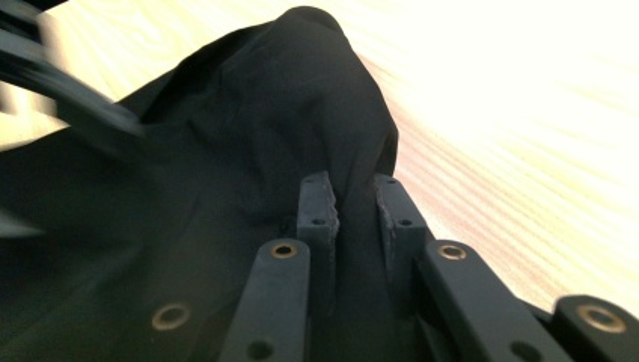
Estimate the distance that separates the point at 519,208 and the black cloth at pixel 302,91.
12.4 cm
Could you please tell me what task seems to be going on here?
A robot or hand-held gripper seems to be handling a piece of dark fabric, perhaps to fold or move it.
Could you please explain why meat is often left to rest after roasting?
Resting helps the meat keep more of its juices when it is carved.
Find the depth of the black cloth at pixel 302,91.
17.3 cm
Taking depth into account, what's the distance between the point at 410,273 and the point at 154,196?
15.6 cm
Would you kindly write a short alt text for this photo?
Dark gripper jaws at a bunched-up black cloth on a light wood-grain surface.
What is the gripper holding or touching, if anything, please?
A fold of black cloth
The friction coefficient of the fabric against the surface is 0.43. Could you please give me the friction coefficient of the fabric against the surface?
0.43
